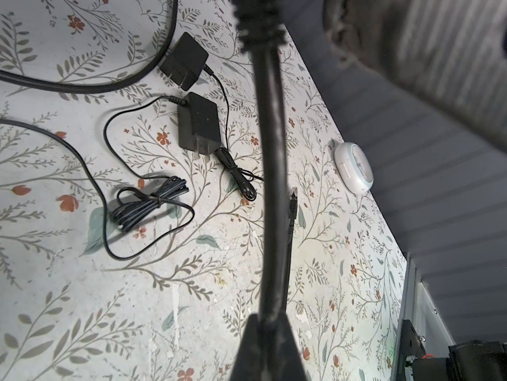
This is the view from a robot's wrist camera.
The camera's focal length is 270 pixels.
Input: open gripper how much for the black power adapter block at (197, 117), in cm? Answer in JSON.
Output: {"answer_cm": 4.0}
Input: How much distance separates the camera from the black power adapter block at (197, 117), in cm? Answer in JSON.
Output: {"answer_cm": 26.2}
